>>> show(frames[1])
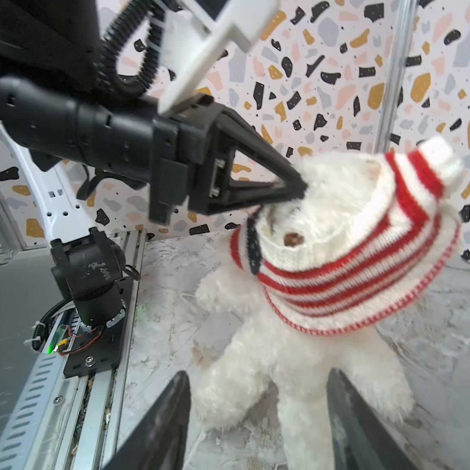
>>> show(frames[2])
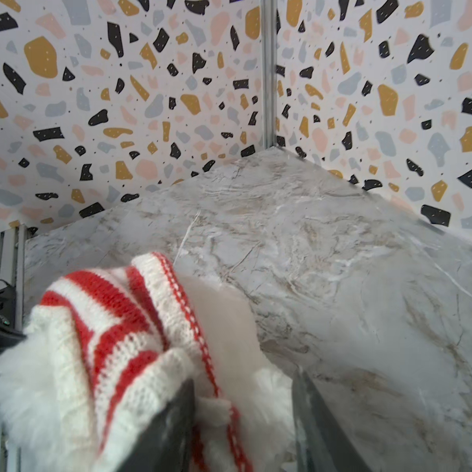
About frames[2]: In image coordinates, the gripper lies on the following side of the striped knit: right.
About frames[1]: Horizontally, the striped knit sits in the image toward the right.
